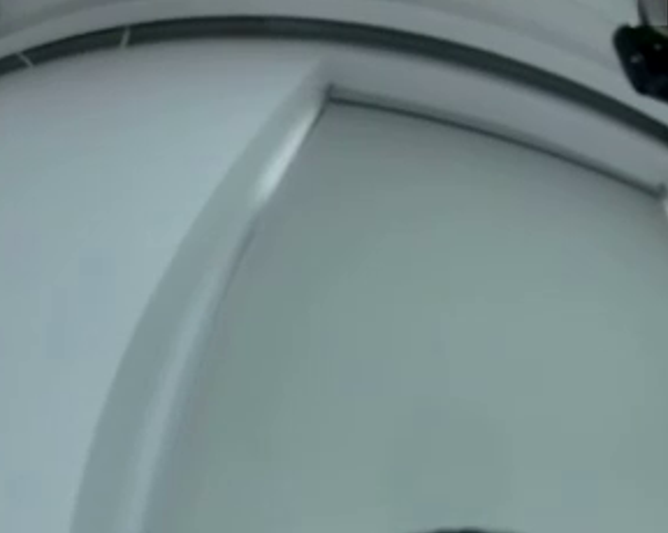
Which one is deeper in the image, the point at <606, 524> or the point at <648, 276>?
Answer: The point at <648, 276>.
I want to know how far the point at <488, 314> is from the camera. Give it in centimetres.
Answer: 69.1 cm.
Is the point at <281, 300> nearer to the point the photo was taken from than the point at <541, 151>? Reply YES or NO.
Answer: YES.
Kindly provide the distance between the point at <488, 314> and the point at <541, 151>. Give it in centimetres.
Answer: 95.9 cm.
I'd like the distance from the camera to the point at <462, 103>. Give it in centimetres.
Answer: 129.9 cm.
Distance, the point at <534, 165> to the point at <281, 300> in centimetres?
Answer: 105.1 cm.
